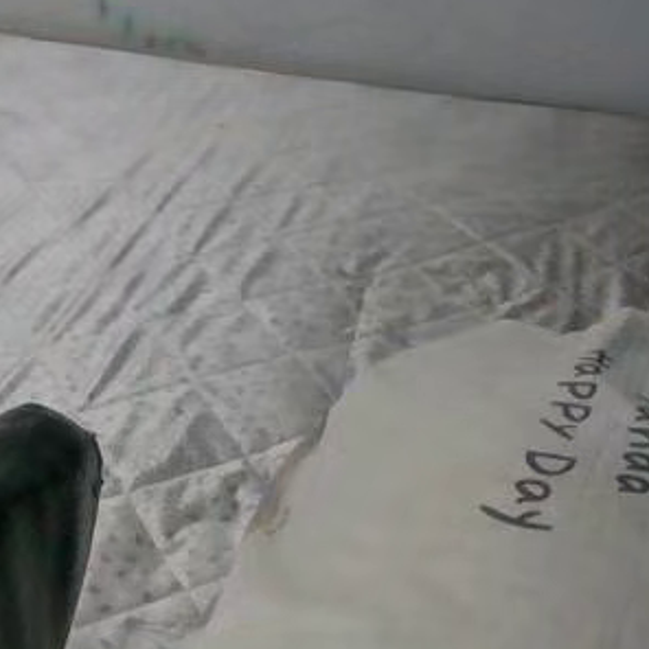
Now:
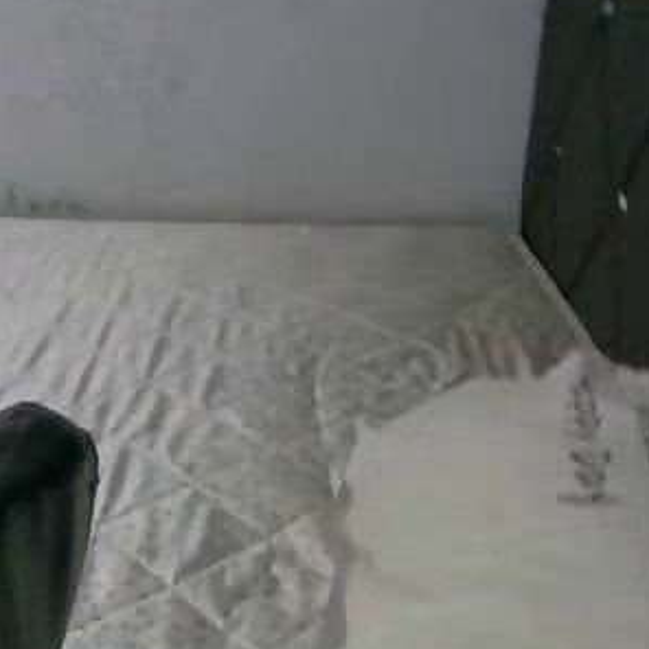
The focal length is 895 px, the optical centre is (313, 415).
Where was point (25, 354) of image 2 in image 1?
[81, 207]
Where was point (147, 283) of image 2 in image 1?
[235, 144]
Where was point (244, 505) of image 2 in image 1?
[236, 414]
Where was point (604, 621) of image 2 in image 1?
out of view
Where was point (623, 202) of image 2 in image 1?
out of view
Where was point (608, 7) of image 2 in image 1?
out of view
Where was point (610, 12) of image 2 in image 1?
out of view
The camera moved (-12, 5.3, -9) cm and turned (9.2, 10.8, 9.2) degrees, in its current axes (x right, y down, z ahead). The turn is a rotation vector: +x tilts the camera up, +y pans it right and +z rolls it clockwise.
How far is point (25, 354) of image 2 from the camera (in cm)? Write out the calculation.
In image 1: (81, 207)
Lens distortion: small
Without the rotation = (81, 207) rotated by (-9.2, -10.8, -9.2) degrees = (-124, 400)
Shift in x = -124 − 25 = -149 px
Pixels from centre = -124 − 313 = -437 px
Depth = (focal length × move right − pixels from centre × move ahead) ÷ shift = (895 × (-12) − (-437) × (-9)) ÷ (-149) = (-10740 − 3933) ÷ (-149) = -14673 ÷ (-149) = 98.5 cm
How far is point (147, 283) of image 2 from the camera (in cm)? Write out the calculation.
In image 1: (235, 144)
Lens distortion: small
Without the rotation = (235, 144) rotated by (-9.2, -10.8, -9.2) degrees = (34, 317)
Shift in x = 34 − 147 = -113 px
Pixels from centre = 34 − 313 = -279 px
Depth = (focal length × move right − pixels from centre × move ahead) ÷ shift = (895 × (-12) − (-279) × (-9)) ÷ (-113) = (-10740 − 2511) ÷ (-113) = -13251 ÷ (-113) = 117.3 cm
